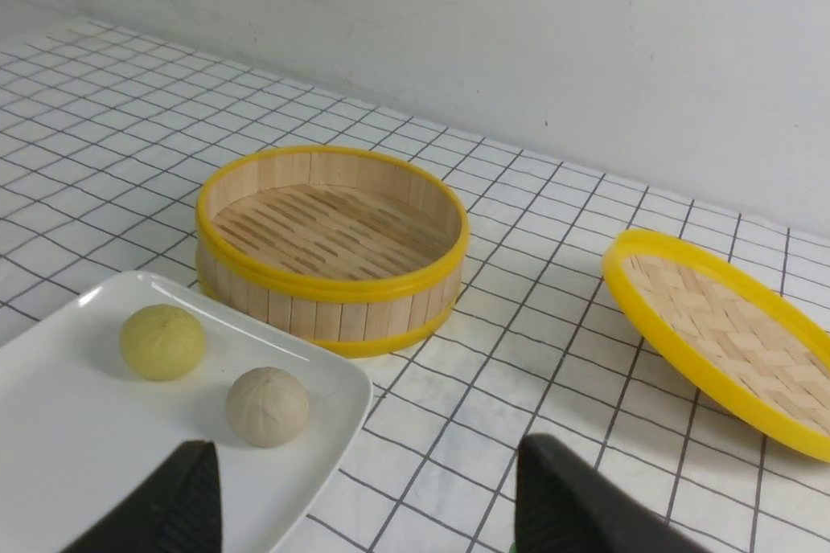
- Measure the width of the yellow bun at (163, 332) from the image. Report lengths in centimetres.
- 6 centimetres or so.
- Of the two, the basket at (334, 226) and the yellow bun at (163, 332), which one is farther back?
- The farther one is the basket.
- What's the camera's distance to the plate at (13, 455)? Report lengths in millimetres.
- Around 441 millimetres.
